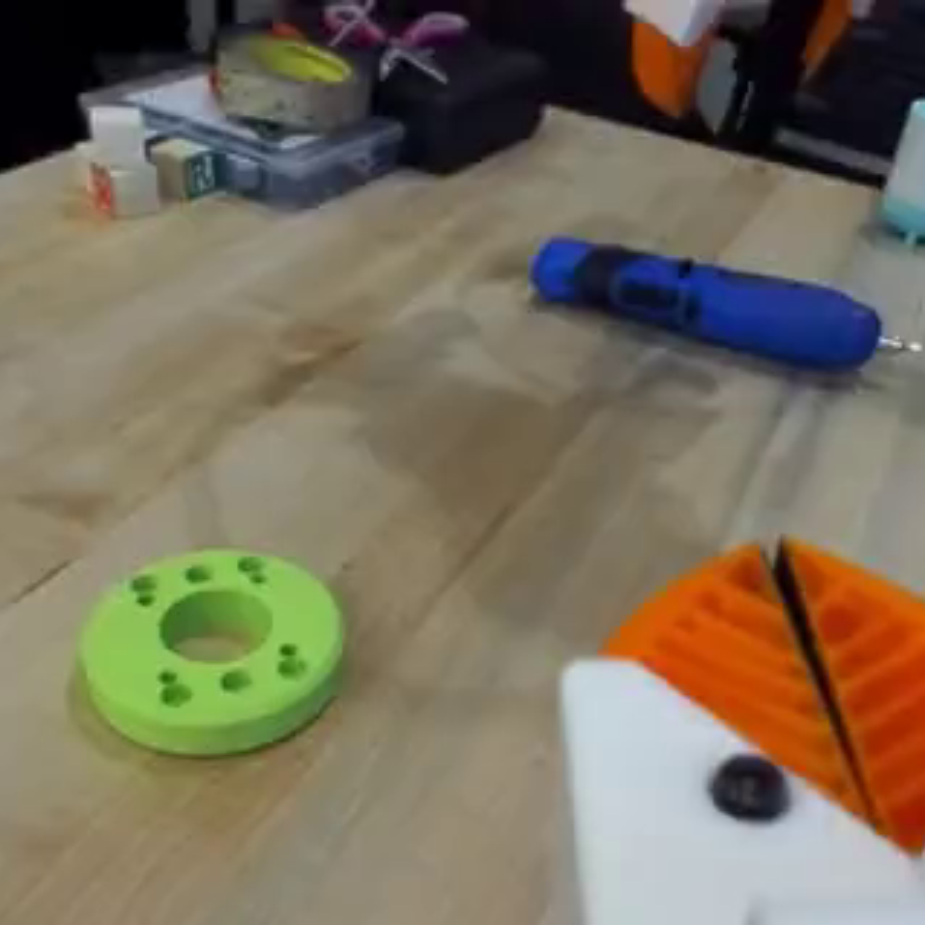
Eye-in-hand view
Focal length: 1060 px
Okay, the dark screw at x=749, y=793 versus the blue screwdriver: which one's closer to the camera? The dark screw
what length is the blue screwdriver 24.2 cm
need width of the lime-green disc 8.6 cm
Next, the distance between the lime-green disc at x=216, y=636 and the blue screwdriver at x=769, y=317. 36.4 cm
